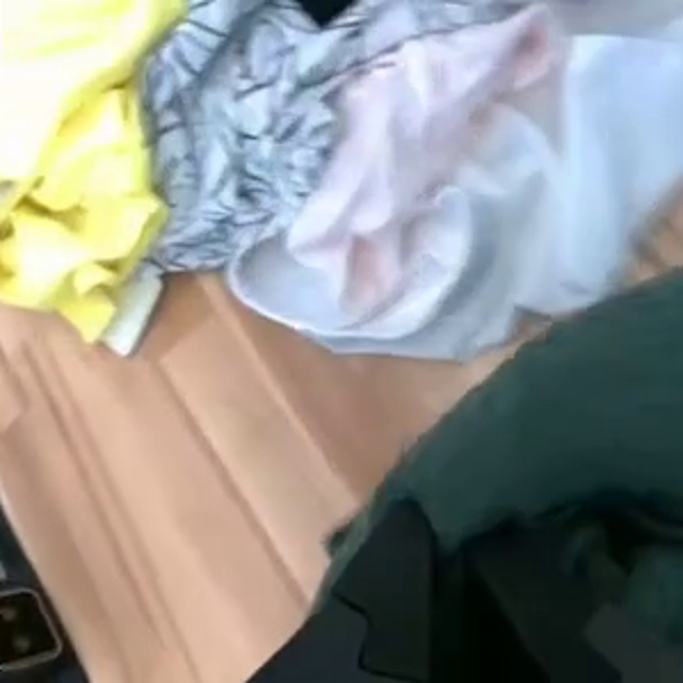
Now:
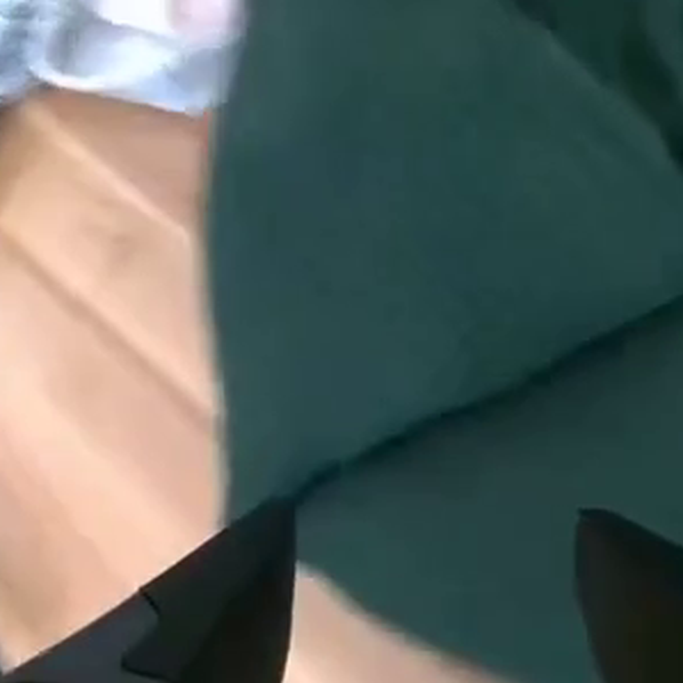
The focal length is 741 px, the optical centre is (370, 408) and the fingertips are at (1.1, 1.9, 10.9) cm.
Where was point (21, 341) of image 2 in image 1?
[160, 462]
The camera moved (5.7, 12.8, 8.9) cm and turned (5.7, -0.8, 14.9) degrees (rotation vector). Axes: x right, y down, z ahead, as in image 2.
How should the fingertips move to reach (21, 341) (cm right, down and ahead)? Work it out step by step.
Match in image 1: (160, 462)
Lens distortion: small
Corrected for the turn = (160, 462) rotated by (-5.7, 0.8, -14.9) degrees = (199, 588)
Shift in y = 588 - 341 = 247 px
Pixels from centre = 588 - 408 = 180 px
Depth = (focal length * move down - pixels from centre * move ahead) / shift = (741 * 12.8 - 180 * 8.9) / 247 = (9484.8 - 1602) / 247 = 7882.8 / 247 = 31.9 cm
Right of the camera = (x - centre x) * depth / focal length = (21 - 370) * 31.9 / 741 = -15.0 cm
Down from the camera = (y - centre y) * depth / focal length = (341 - 408) * 31.9 / 741 = -2.9 cm
From the fingertips = (right, down, depth) - fingertips = (-15.0, -2.9, 31.9) - (1.1, 1.9, 10.9) = (-16.1, -4.8, 21.0) cm
Between the fingers? no
